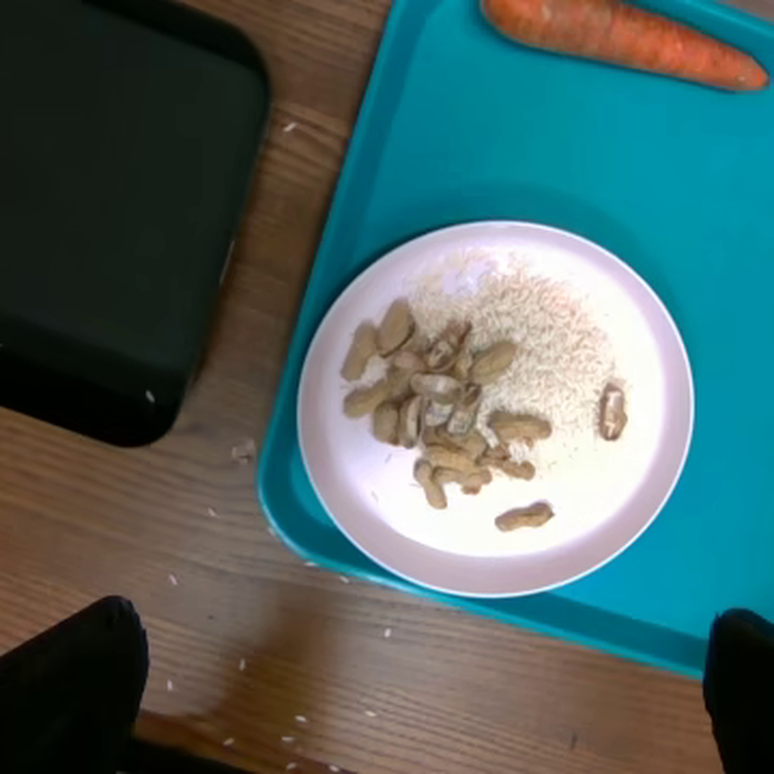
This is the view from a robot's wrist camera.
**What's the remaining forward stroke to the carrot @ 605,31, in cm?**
About 24.5 centimetres along the axis.

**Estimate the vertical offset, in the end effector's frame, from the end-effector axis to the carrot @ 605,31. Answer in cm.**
It's 7.8 centimetres up in the gripper's frame.

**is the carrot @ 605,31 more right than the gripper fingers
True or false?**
True.

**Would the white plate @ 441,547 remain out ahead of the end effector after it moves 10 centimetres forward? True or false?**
True.

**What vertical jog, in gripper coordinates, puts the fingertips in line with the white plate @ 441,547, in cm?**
It's 16.2 centimetres down.

